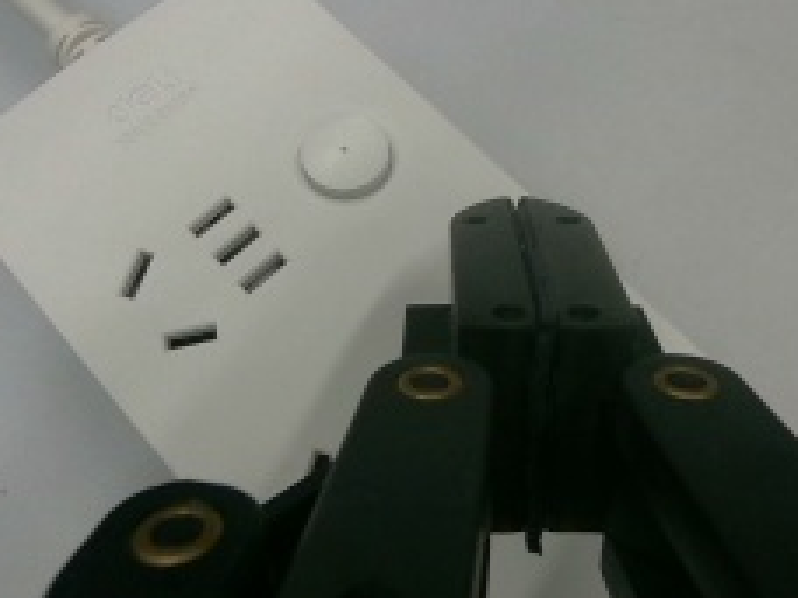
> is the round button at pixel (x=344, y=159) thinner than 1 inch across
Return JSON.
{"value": true}
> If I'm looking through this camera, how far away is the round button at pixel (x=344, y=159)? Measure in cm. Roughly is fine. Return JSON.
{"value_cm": 12}
